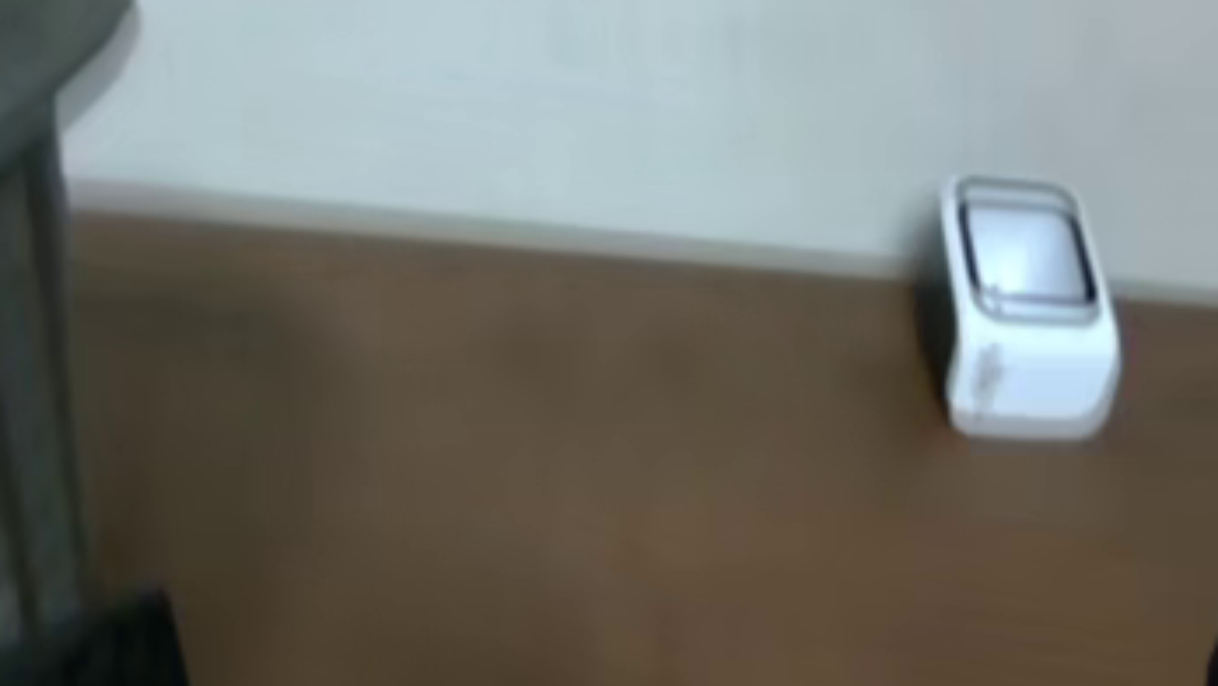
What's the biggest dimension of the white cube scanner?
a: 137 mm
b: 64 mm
a

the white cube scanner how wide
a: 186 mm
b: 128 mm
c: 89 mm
c

